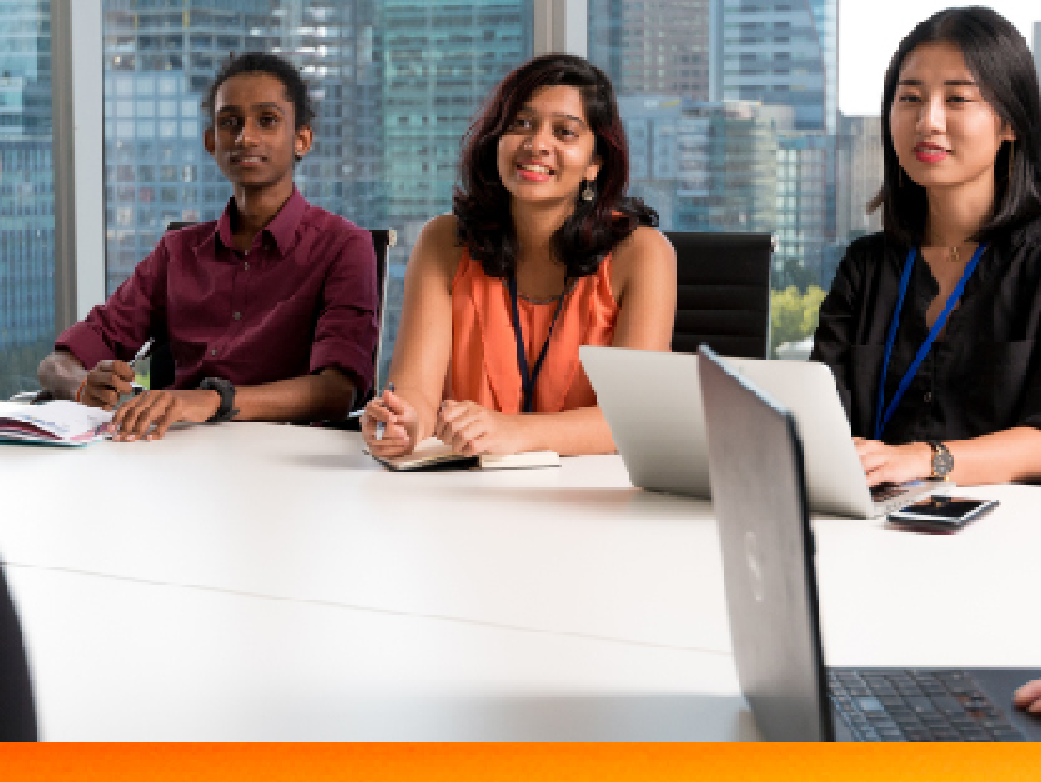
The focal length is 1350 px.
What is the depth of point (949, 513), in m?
1.811
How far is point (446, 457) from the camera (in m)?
2.197
